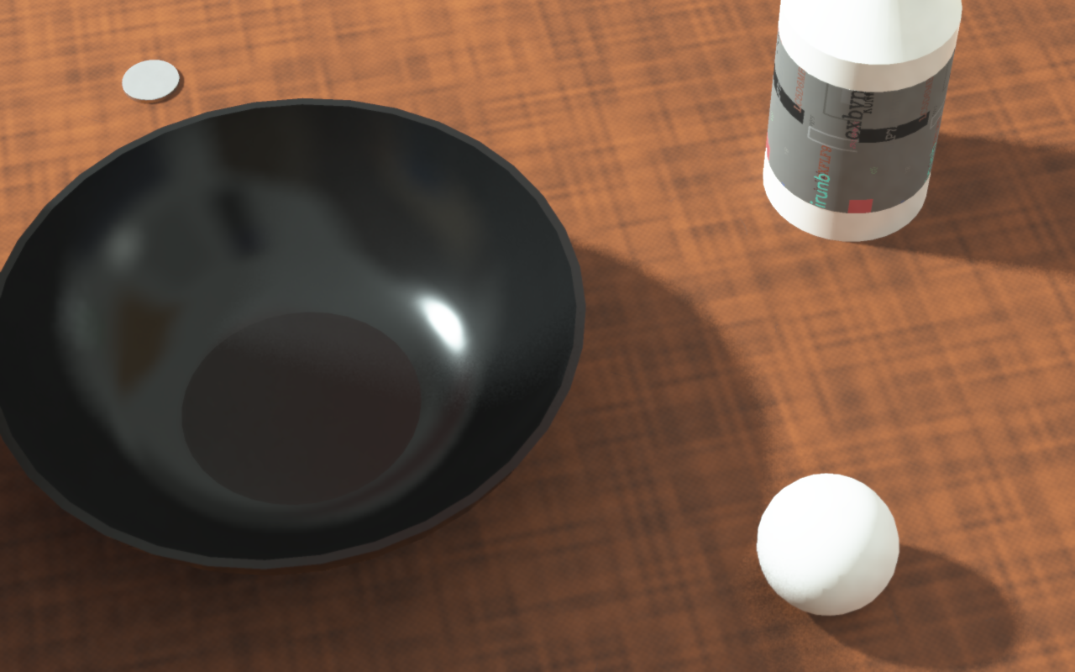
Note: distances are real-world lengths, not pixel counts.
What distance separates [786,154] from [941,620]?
0.574 ft

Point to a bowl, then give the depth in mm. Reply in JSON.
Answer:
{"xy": [286, 335], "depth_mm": 703}

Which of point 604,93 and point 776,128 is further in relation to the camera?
point 604,93

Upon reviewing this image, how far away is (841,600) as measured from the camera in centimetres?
61.2

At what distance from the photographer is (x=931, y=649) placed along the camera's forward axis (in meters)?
0.629

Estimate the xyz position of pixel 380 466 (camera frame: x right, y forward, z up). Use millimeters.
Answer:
(-51, 669, -42)

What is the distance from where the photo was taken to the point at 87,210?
68.6cm

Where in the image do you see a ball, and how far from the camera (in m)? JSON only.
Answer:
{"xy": [827, 544], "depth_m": 0.606}

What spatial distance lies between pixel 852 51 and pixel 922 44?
2.3 cm

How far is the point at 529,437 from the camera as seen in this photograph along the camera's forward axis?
24.22 inches

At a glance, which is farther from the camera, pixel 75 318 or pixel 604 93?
pixel 604 93

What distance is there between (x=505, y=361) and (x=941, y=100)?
17.2cm

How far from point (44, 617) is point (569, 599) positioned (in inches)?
6.43

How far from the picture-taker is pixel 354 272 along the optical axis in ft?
2.344

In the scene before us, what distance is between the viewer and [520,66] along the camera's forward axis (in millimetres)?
789

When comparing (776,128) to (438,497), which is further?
(776,128)

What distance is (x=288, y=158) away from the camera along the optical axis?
711 millimetres

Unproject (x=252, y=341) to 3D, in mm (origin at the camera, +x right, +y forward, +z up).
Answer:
(-97, 702, -2)

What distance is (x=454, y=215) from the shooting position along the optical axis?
702 mm
